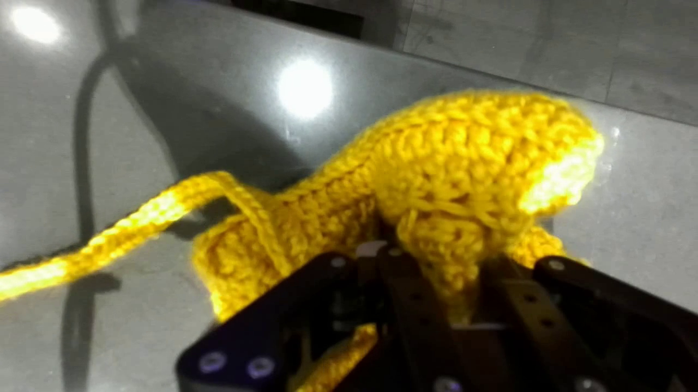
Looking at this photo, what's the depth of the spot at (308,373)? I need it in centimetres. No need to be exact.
11 centimetres
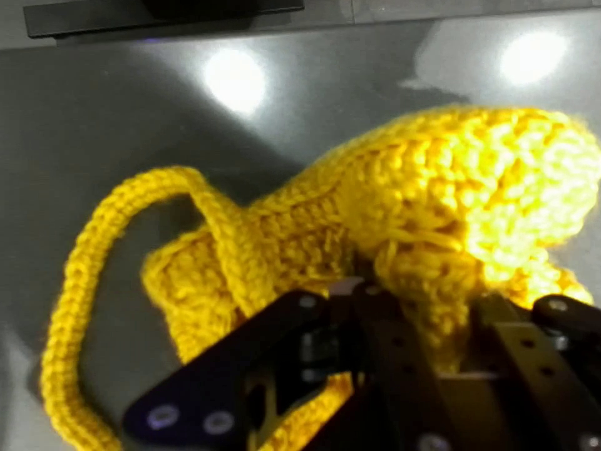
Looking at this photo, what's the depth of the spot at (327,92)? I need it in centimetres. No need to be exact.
19 centimetres
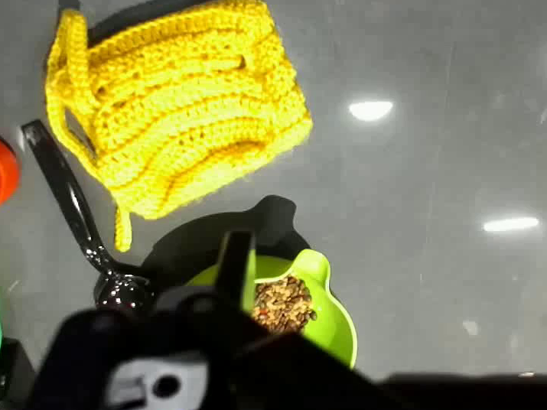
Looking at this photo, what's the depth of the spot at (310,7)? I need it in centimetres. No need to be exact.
46 centimetres
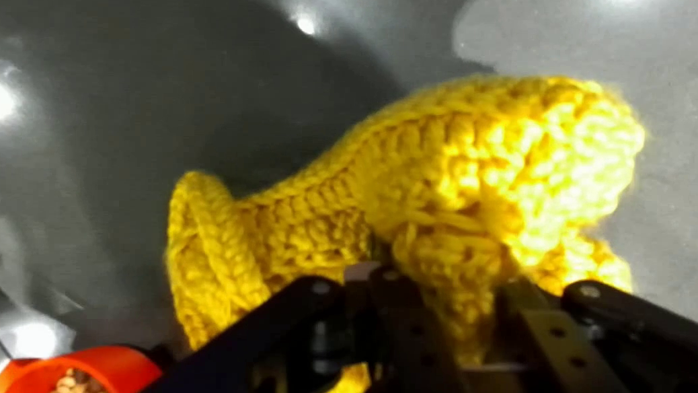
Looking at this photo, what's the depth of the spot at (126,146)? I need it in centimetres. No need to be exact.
20 centimetres
